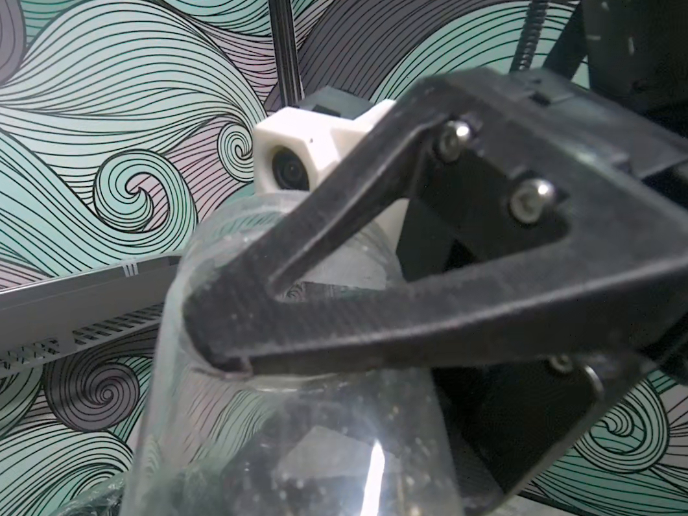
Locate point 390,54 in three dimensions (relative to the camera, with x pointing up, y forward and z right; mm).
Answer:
(295, 736, 67)

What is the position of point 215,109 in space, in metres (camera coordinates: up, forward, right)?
(0.229, 0.735, -0.219)

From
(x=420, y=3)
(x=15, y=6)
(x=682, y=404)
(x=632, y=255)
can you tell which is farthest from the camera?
(x=420, y=3)

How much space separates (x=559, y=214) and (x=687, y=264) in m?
0.018

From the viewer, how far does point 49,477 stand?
517mm

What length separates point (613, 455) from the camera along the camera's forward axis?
63.3 cm

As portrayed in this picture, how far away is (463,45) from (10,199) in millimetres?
634

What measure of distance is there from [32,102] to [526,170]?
0.629 m

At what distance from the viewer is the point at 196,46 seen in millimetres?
709

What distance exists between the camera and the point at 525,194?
0.280 ft

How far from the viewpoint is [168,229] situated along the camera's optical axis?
0.660 metres

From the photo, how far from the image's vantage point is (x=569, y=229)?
0.258 ft

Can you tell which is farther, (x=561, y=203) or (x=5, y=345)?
(x=5, y=345)

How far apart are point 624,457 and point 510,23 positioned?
1.859 feet

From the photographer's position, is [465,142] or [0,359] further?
[0,359]

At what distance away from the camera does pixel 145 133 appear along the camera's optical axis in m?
0.638

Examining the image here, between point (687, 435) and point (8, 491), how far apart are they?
0.860 m

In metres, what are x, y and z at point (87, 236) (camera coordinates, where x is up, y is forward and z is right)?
(0.028, 0.566, -0.354)

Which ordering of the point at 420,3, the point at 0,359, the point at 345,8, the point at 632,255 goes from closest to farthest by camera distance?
the point at 632,255 < the point at 0,359 < the point at 420,3 < the point at 345,8

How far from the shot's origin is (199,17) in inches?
28.19

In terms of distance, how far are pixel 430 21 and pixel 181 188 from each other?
0.438 m

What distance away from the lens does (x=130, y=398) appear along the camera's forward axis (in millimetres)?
609
